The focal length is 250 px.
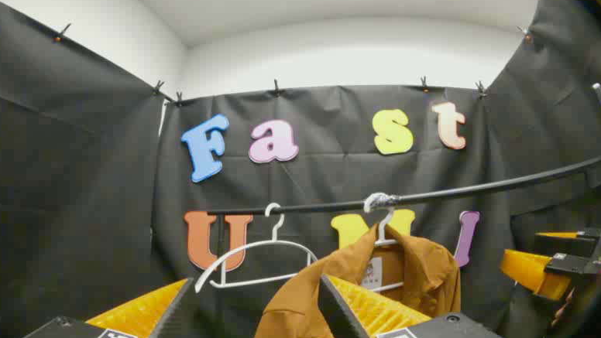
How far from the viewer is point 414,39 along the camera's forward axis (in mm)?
1518

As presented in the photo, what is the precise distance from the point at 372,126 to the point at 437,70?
852 millimetres

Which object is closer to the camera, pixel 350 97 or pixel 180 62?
pixel 350 97

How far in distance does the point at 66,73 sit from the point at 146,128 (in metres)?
0.503

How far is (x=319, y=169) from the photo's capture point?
98.2cm

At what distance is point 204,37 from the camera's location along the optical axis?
2.052 m

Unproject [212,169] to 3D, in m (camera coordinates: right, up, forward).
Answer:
(-0.372, 0.001, 1.007)

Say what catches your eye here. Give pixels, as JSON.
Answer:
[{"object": "empty white hanger", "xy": [253, 261]}]

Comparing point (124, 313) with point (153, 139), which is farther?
point (153, 139)

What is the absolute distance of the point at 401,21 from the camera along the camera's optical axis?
1660 millimetres

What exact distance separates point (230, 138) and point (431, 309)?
101.8 cm

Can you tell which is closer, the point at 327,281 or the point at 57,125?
the point at 327,281

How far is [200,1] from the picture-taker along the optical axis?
5.144 feet

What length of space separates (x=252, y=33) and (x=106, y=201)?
2105 millimetres

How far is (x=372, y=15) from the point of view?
1.821 m

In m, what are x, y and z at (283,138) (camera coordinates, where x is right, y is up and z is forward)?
(-0.072, 0.145, 1.041)

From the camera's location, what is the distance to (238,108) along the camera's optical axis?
1.126 meters

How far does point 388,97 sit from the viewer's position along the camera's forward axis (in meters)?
1.074
